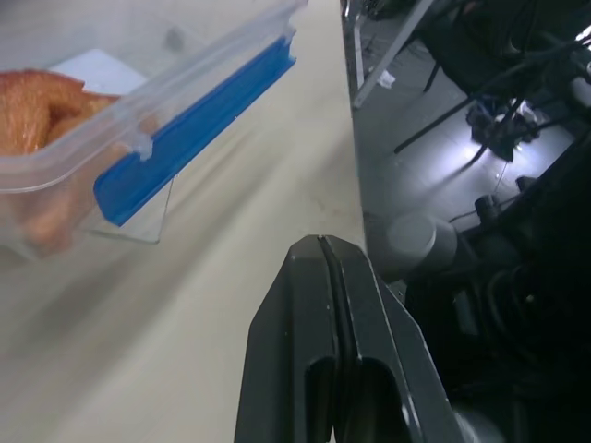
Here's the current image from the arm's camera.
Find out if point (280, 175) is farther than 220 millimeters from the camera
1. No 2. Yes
2. Yes
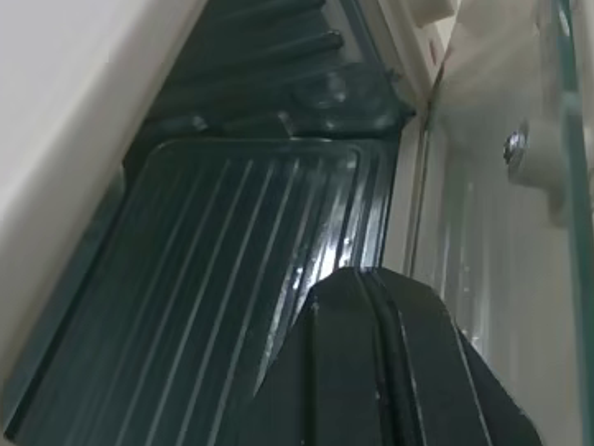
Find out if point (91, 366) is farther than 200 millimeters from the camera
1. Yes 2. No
1. Yes
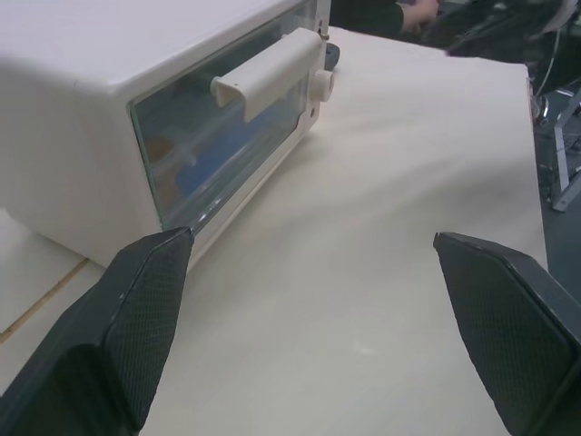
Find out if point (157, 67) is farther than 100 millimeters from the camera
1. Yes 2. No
1. Yes
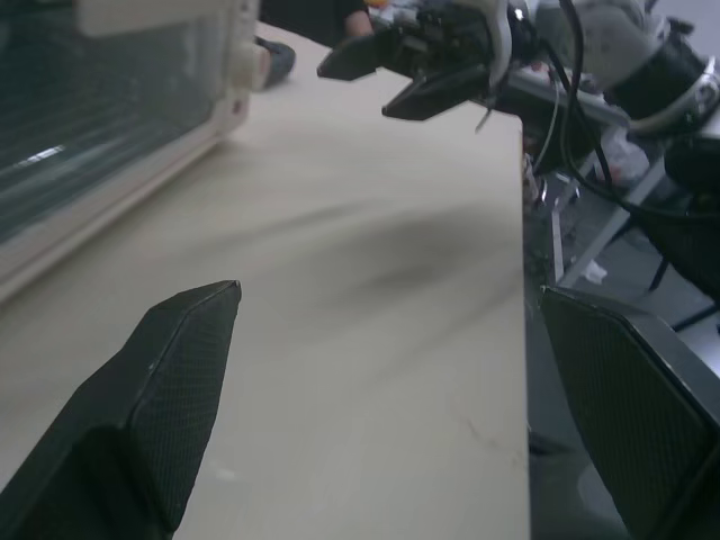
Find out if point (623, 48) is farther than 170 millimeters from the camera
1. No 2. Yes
2. Yes
